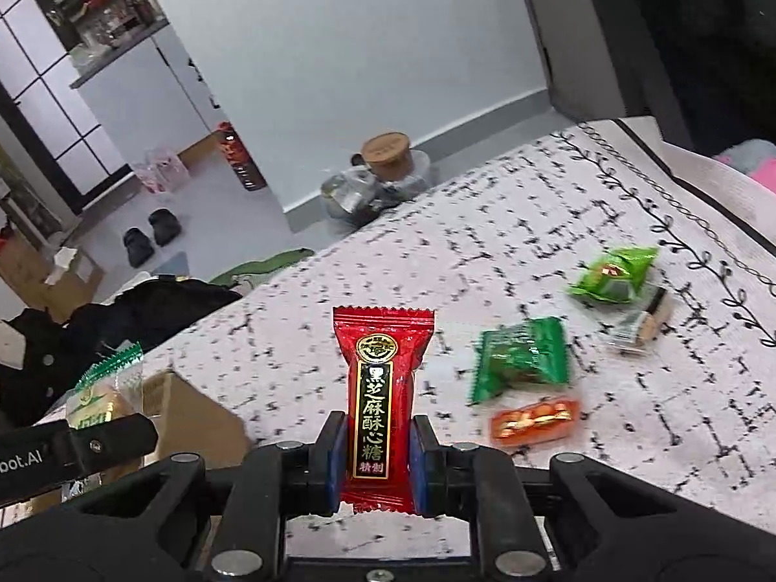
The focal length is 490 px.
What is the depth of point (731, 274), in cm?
25.2
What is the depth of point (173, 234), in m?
1.799
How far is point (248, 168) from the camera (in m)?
1.688
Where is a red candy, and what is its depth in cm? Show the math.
Pixel: (380, 406)
Edge pixels: (375, 510), (384, 307)
Size in pixels = sqrt((384 - 375)**2 + (510 - 307)**2) = 203 px
Actual size ~ 6.0 cm
Distance from the camera = focal length * actual size / size in pixels = 490 * 6.0 / 203 = 14.5 cm
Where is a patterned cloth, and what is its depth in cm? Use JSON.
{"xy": [690, 399], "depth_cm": 22.5}
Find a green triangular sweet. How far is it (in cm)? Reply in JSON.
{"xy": [615, 272], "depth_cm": 27.6}
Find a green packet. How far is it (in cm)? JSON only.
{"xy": [521, 360], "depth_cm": 26.9}
